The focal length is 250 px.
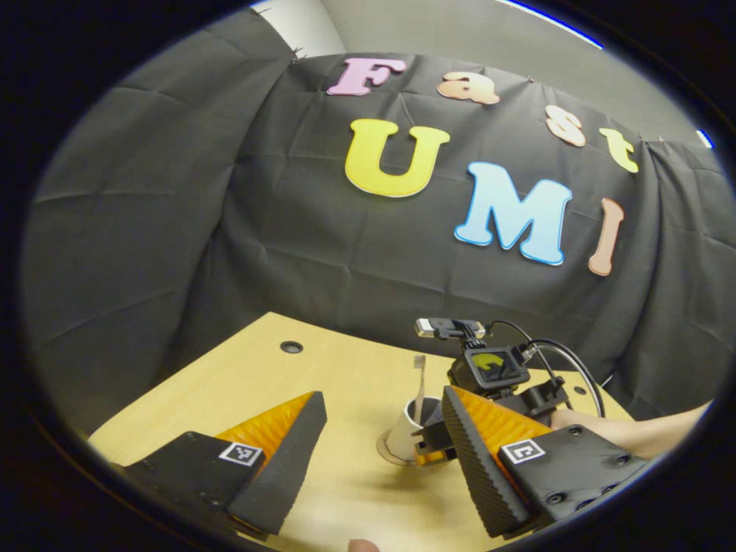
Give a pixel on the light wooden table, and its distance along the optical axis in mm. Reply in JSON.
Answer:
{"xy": [323, 382], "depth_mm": 500}

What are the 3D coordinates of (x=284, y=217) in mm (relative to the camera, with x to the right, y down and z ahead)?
(-308, -245, 846)

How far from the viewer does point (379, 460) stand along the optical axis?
0.972 ft

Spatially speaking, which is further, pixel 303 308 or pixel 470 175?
pixel 303 308

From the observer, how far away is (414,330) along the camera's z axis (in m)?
0.84

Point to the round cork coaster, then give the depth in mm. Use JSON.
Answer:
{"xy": [384, 451], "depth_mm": 315}

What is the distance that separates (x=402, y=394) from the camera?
51.0 centimetres

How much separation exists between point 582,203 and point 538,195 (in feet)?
0.75

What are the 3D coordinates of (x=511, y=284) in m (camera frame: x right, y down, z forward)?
(0.499, 0.029, 0.750)

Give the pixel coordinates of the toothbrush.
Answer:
(419, 382)

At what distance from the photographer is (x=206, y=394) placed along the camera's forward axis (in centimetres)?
34.1

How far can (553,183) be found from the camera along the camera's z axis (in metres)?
0.67

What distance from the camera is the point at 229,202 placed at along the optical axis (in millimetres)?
851

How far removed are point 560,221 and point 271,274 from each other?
112.4 centimetres

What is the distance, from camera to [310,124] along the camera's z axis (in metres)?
0.77

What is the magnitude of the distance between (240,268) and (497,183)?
41.17 inches

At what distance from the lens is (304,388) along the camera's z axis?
0.46 meters

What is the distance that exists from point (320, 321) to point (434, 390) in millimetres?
510
